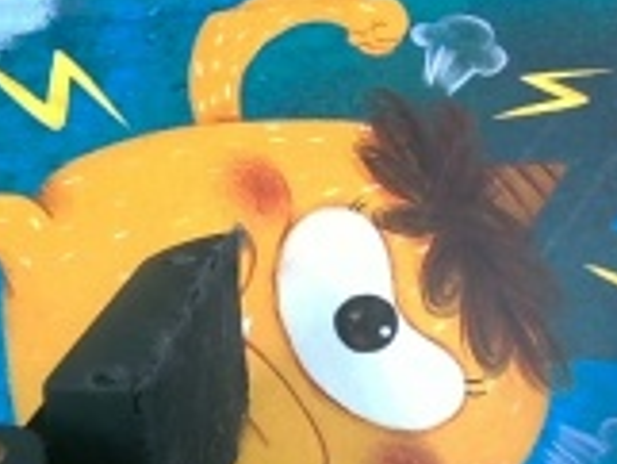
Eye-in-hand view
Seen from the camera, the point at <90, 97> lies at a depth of 5.5 in.
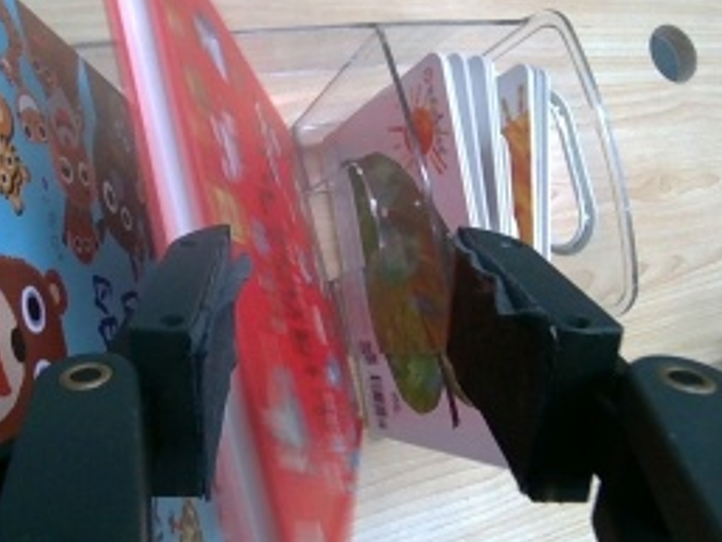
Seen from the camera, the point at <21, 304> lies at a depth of 5.2 in.
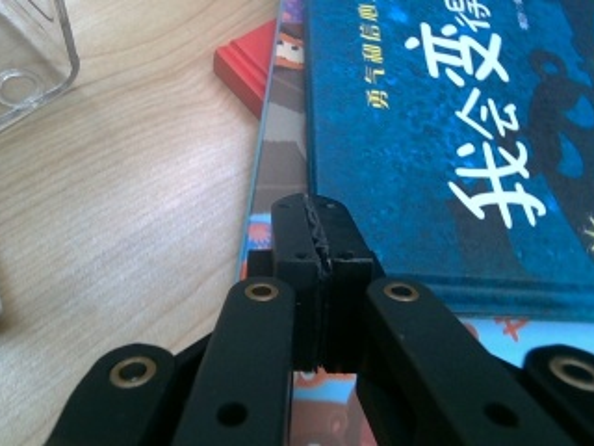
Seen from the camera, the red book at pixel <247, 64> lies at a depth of 5.7 in.
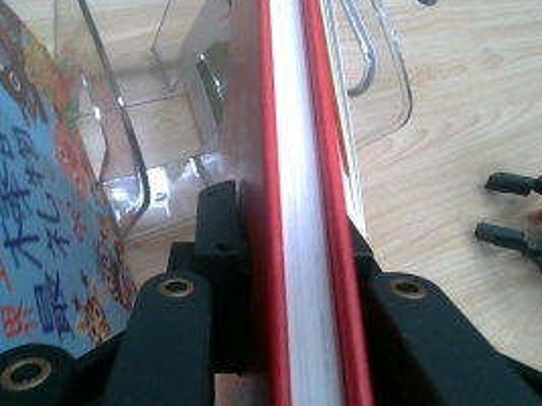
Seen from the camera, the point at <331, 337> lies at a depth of 2.7 in.
